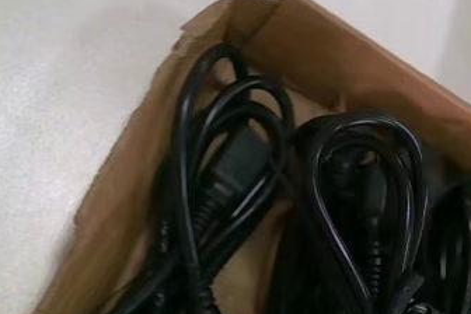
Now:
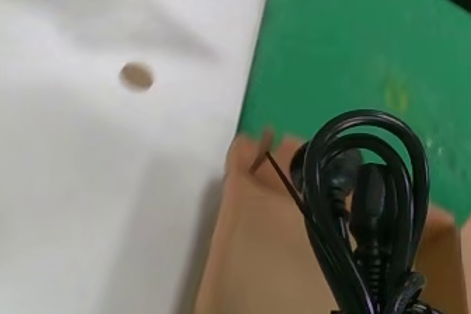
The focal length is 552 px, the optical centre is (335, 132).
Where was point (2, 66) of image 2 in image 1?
out of view
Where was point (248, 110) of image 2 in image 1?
out of view
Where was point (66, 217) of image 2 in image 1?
out of view
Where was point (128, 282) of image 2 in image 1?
out of view
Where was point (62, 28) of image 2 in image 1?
out of view
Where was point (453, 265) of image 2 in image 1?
out of view
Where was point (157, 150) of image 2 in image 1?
out of view
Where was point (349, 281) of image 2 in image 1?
on the gripper
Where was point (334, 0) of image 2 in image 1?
out of view
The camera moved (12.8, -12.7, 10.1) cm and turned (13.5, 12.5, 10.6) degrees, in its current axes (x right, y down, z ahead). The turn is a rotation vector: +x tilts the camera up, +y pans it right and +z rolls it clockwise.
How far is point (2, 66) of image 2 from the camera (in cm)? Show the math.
Same point in image 1: out of view, so can't triangulate
Depth by eye ≈ 37.7 cm
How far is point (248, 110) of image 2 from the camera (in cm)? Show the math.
Same point in image 1: out of view, so can't triangulate
Depth by eye ≈ 48.7 cm
